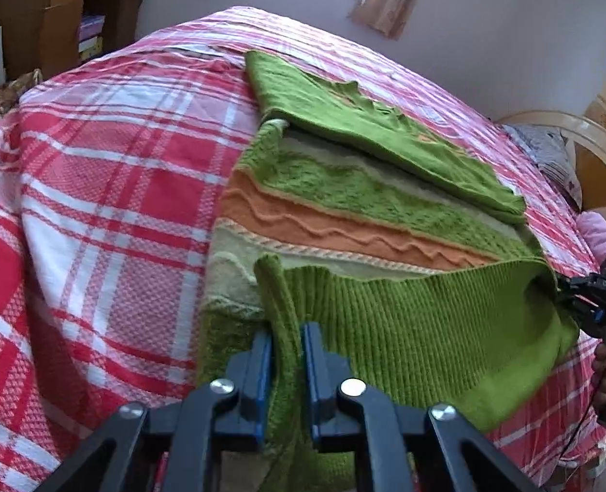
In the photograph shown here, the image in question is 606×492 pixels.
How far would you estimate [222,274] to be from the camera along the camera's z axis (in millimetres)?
123

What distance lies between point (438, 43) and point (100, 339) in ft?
7.80

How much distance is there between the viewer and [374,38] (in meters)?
1.65

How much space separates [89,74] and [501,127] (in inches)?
75.20

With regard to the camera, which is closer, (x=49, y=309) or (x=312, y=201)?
(x=49, y=309)

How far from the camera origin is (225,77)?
24.3 centimetres

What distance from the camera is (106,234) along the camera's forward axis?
0.11 m

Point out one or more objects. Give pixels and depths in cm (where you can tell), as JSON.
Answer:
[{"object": "small knitted sweater", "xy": [357, 196], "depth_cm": 19.1}, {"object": "red plaid bed", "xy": [101, 196], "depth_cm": 12.0}, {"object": "wooden dresser", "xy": [49, 13]}]

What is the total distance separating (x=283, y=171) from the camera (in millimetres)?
176

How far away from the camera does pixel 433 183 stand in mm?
256

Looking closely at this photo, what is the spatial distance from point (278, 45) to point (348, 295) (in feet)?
1.59

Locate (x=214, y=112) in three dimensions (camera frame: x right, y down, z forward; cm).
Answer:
(-6.3, -9.8, 19.5)

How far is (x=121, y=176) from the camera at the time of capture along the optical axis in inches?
5.17

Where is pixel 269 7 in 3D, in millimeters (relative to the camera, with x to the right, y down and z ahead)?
(-189, -1573, 1486)

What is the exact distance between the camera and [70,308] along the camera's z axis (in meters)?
0.09

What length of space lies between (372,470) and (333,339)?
0.262 ft

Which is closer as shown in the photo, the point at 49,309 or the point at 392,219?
the point at 49,309

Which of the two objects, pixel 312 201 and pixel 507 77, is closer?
pixel 312 201
